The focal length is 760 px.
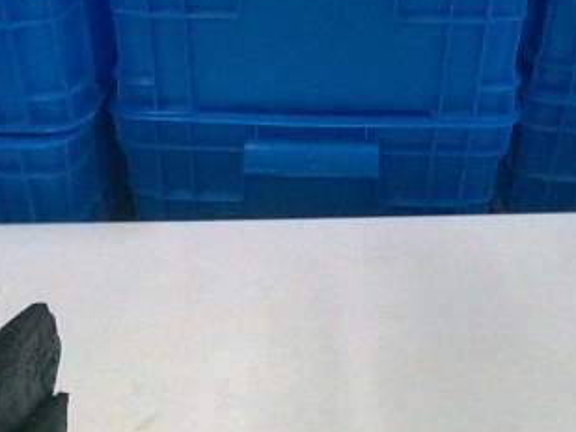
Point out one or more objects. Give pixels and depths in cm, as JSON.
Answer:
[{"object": "white table", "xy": [345, 295], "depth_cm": 48.0}]

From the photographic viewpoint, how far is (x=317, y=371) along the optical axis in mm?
429

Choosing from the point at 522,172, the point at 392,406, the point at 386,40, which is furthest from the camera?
the point at 522,172

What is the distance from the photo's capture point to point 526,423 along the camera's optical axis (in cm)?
39.8

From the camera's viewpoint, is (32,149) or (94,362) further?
(32,149)

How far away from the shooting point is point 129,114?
0.561m

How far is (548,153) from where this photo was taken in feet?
2.020

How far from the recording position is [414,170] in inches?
22.90

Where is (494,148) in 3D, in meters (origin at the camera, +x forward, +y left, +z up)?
(0.570, -0.157, 0.052)

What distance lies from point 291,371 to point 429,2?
26.1cm

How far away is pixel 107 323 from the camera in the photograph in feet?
1.520

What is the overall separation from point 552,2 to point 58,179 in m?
0.385

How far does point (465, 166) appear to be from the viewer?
57.9cm

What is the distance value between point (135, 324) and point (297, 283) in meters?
0.103

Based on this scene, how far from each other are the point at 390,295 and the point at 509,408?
4.10 inches

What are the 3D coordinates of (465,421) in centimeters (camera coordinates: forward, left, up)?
(40.0, -9.1, -10.6)

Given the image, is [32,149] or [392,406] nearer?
[392,406]

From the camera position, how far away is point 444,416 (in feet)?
1.323
